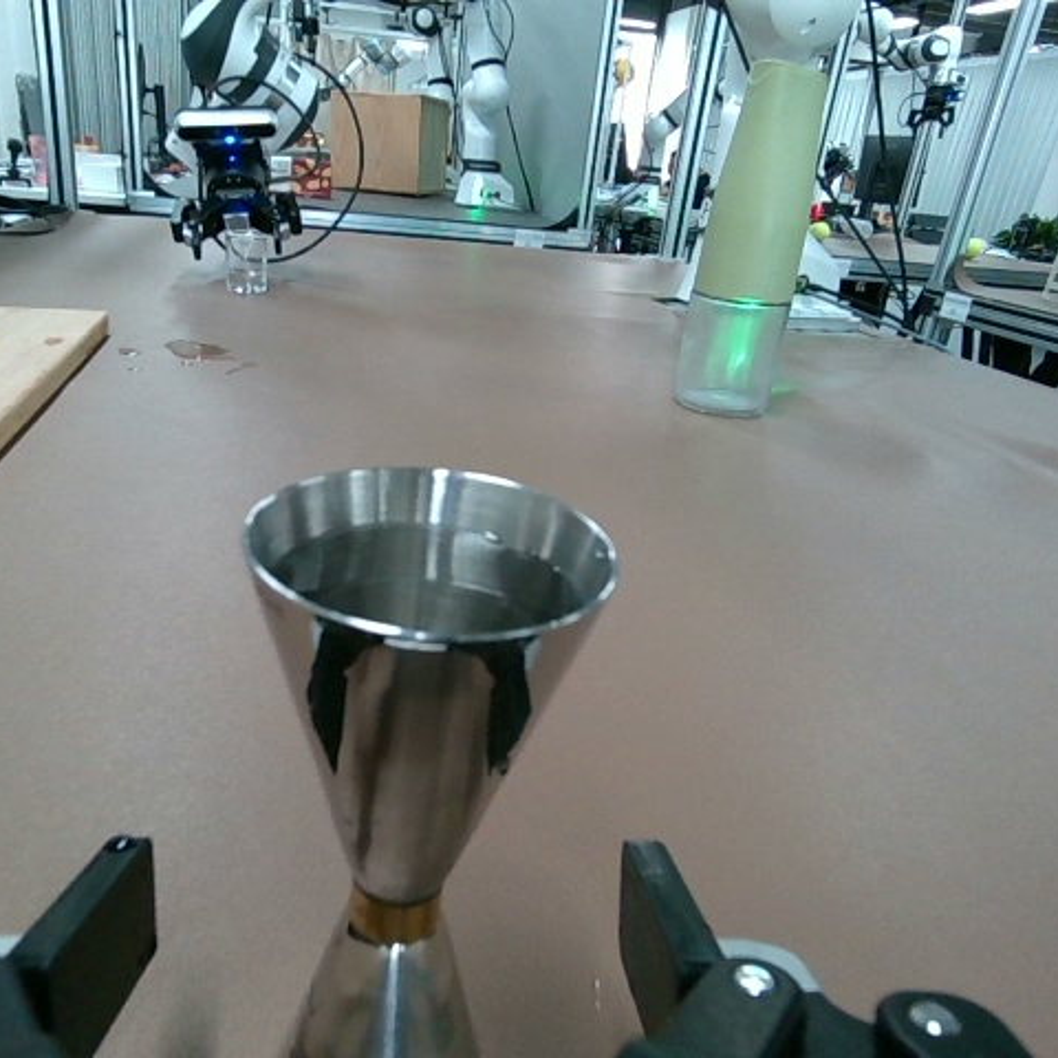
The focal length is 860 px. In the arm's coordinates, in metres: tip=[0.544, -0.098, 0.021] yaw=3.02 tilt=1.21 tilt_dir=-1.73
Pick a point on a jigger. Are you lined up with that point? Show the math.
Jigger: at (433, 596)
Spot straight below the gripper: (384, 981)
Gap right in the picture ~ 0.004 m
Gap up in the picture ~ -0.015 m (measured in the arm's xy plane; from this camera angle, the point appears above the landing spot)
Picture right, in the arm's axes = (cos(yaw), sin(yaw)) = (cos(3.02), sin(3.02)) = (-0.993, 0.121)
Picture up, in the arm's axes = (-sin(yaw), cos(yaw)) = (-0.121, -0.993)
Move = gap right * picture right + gap up * picture up = 0.004 * (-0.993, 0.121) + (-0.015) * (-0.121, -0.993) = (-0.002, 0.015) m
Goal = tip + move = (0.544, -0.098) + (-0.002, 0.015) = (0.542, -0.083) m
Distance to move = sqrt((-0.002)**2 + 0.015**2) = 0.015 m
Lined up (within 0.02 m)? 0.015 < 0.02, so yes
